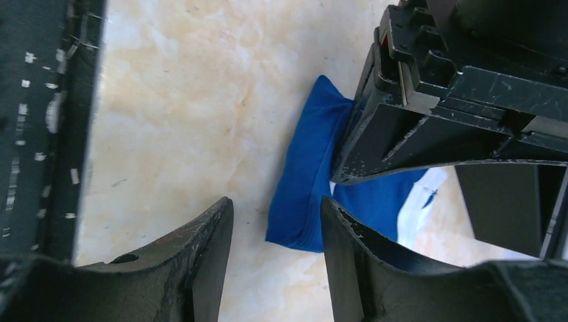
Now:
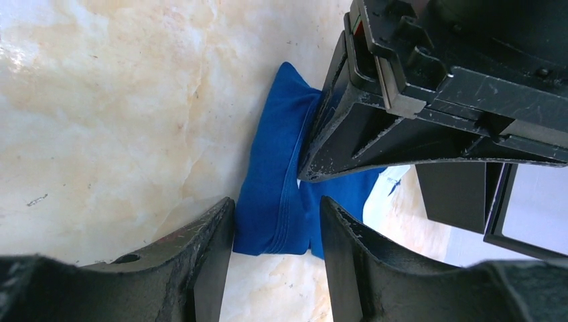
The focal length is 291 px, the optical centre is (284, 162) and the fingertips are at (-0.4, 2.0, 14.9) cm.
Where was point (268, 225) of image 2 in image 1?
[298, 220]
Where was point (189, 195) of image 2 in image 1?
[233, 190]
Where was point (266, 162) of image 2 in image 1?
[300, 163]
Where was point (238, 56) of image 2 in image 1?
[279, 70]
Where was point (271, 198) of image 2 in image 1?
[302, 197]
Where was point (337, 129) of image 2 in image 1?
[366, 131]
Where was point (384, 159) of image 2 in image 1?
[414, 162]
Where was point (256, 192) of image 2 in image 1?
[289, 191]
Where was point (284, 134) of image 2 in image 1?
[317, 138]
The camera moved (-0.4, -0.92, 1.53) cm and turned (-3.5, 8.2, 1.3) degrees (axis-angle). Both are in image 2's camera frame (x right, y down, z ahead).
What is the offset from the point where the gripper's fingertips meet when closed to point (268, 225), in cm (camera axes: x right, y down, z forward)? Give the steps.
In image 1: (298, 220)
Lens distortion: small
Corrected for the turn = (298, 220) rotated by (3.5, -8.2, -1.3) degrees = (257, 202)
Shift in y = 202 - 225 = -23 px
Pixels from centre = 202 - 162 = 40 px
Depth = (focal length * move down - pixels from centre * move ahead) / shift = (291 * (-0.92) - 40 * 1.53) / (-23) = (-267.72 - 61.2) / (-23) = -328.92 / (-23) = 14.3 cm
Right of the camera = (x - centre x) * depth / focal length = (268 - 284) * 14.3 / 291 = -0.8 cm
Down from the camera = (y - centre y) * depth / focal length = (225 - 162) * 14.3 / 291 = 3.1 cm
Offset = (right, down, depth) - fingertips = (-0.8, 3.1, 14.3) - (-0.4, 2.0, 14.9) = (-0.4, 1.1, -0.6) cm
Would closing now pinch that exact spot? yes
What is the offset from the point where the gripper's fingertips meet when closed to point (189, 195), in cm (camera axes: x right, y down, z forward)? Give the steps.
In image 1: (233, 190)
Lens distortion: small
Corrected for the turn = (233, 190) rotated by (3.5, -8.2, -1.3) degrees = (189, 174)
Shift in y = 174 - 195 = -21 px
Pixels from centre = 174 - 162 = 12 px
Depth = (focal length * move down - pixels from centre * move ahead) / shift = (291 * (-0.92) - 12 * 1.53) / (-21) = (-267.72 - 18.36) / (-21) = -286.08 / (-21) = 13.6 cm
Right of the camera = (x - centre x) * depth / focal length = (189 - 284) * 13.6 / 291 = -4.4 cm
Down from the camera = (y - centre y) * depth / focal length = (195 - 162) * 13.6 / 291 = 1.5 cm
Offset = (right, down, depth) - fingertips = (-4.4, 1.5, 13.6) - (-0.4, 2.0, 14.9) = (-4.0, -0.5, -1.3) cm
Would closing now pinch that exact spot? maybe
